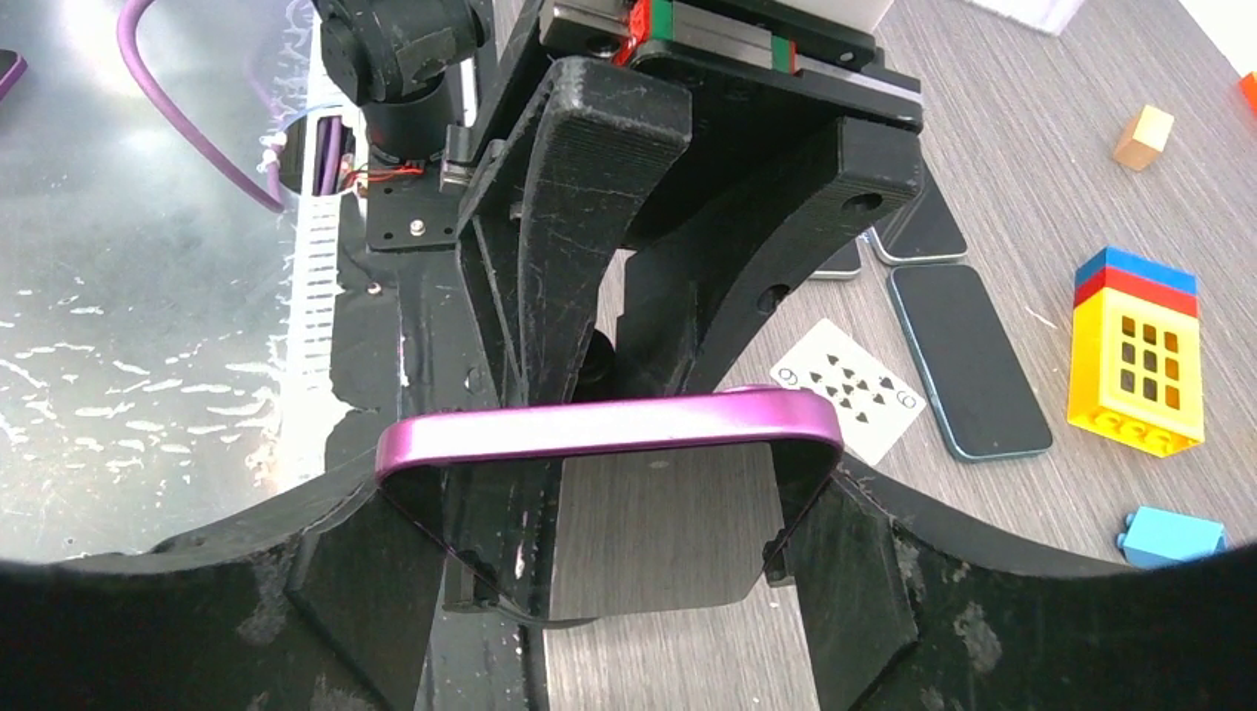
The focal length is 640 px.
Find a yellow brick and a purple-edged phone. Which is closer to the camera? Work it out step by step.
Yellow brick: at (1137, 393), depth ≈ 40.0 cm
Purple-edged phone: at (612, 507), depth ≈ 10.5 cm
Comparison: 10.5 < 40.0
Answer: purple-edged phone
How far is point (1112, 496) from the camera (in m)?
0.403
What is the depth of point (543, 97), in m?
0.108
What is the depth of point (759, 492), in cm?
10.6
